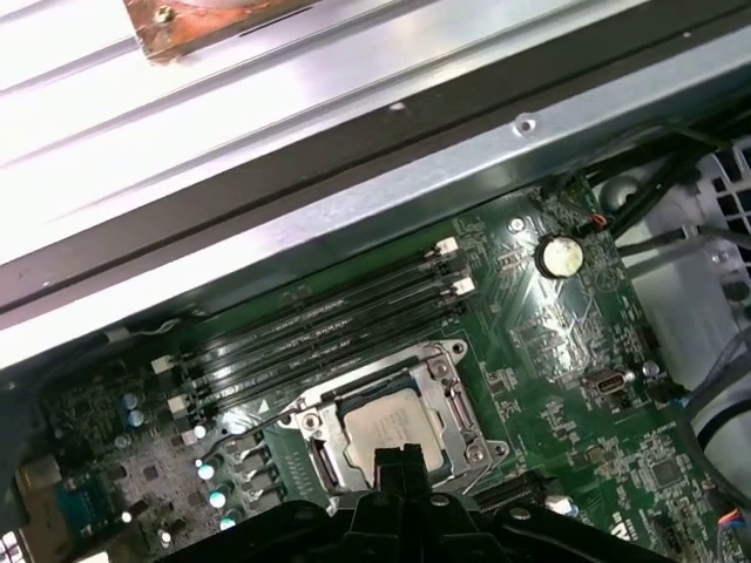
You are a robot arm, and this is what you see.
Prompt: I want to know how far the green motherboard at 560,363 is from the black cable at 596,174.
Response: 0.106 m

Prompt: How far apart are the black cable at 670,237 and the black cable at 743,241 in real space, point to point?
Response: 0.032 m

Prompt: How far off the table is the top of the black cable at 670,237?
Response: 0.019 m

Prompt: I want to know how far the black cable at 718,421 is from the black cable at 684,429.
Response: 0.035 m

